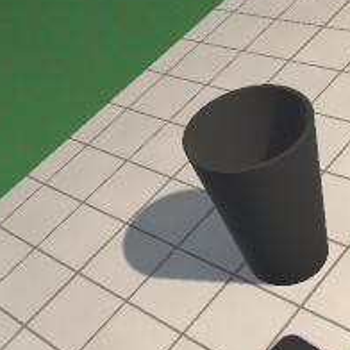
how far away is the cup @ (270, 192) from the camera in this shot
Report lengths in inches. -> 15.5 in.
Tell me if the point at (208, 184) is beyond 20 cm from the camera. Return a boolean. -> True
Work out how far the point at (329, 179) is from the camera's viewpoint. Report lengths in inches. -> 20.3 in.
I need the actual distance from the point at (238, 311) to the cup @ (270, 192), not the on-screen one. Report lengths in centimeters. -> 9.9 cm.
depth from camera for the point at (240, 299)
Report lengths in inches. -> 18.2 in.
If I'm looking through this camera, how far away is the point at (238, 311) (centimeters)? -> 45.6 cm.
